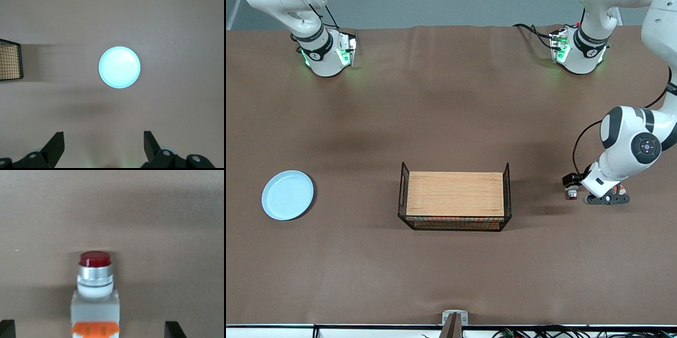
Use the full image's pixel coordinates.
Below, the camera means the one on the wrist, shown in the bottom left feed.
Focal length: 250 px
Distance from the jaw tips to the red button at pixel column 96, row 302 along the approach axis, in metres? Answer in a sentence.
The gripper's remaining advance to be level with the red button at pixel column 96, row 302 is 0.031 m.
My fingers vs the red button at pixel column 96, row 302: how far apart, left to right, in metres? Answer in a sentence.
The lateral offset of the red button at pixel column 96, row 302 from the gripper fingertips is 0.003 m right.
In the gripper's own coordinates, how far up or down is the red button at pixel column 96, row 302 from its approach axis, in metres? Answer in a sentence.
Aligning the fingers with the red button at pixel column 96, row 302, as seen in the wrist camera, takes a vertical move of 0.011 m up.
